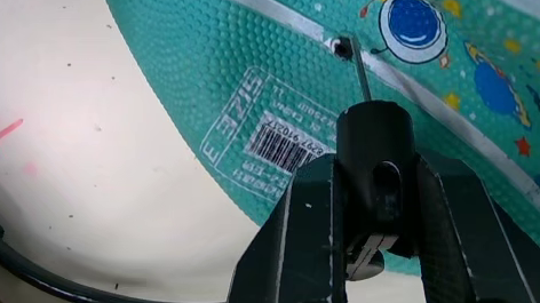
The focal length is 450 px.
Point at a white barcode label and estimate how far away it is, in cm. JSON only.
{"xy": [282, 145], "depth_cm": 13.5}
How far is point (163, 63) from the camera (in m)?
0.142
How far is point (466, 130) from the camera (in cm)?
11.4
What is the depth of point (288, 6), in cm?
13.0
